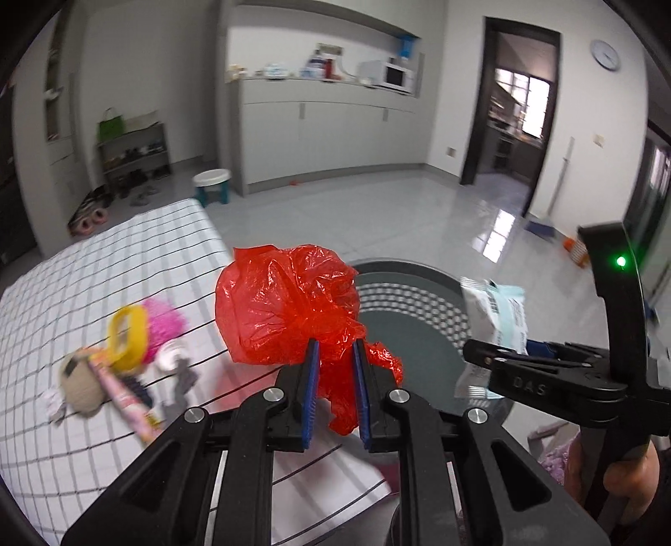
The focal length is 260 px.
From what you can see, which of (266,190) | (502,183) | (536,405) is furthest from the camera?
(502,183)

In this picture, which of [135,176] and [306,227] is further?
[135,176]

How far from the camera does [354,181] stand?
6.524 ft

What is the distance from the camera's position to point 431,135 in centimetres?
236.0

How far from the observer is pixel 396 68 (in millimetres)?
1641

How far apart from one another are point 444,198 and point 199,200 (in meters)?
1.860

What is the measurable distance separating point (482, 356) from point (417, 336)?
24.0 centimetres

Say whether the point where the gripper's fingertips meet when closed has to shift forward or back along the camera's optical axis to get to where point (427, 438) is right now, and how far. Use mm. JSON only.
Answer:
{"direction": "back", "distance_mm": 74}

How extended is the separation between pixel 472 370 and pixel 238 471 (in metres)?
0.184

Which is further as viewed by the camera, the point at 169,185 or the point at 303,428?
the point at 169,185

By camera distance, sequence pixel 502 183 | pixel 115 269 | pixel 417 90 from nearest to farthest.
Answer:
pixel 115 269 → pixel 417 90 → pixel 502 183

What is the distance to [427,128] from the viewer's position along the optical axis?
226.6cm

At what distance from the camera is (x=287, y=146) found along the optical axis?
62.76 inches

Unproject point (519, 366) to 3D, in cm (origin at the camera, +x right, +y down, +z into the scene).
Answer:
(9.8, 4.5, 10.6)

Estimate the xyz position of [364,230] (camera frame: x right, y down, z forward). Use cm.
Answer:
(15.5, -27.1, 135.8)

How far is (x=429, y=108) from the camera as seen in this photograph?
2.103 metres

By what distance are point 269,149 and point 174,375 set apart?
1.666 metres

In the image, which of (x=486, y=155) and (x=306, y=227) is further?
(x=486, y=155)

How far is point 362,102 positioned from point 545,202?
1849mm

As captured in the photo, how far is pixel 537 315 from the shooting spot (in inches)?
36.84

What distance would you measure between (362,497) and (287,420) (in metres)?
0.148

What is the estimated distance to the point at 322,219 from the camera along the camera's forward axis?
1430mm

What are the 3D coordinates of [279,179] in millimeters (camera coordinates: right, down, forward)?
(-406, -733, 1727)

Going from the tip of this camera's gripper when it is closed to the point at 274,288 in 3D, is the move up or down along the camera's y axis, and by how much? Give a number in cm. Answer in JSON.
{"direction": "up", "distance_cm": 3.0}

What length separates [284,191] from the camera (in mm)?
1726

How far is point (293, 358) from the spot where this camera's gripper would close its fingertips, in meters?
0.023

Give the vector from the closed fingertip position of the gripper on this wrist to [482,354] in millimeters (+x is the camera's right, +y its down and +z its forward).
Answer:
(108, 19, 31)
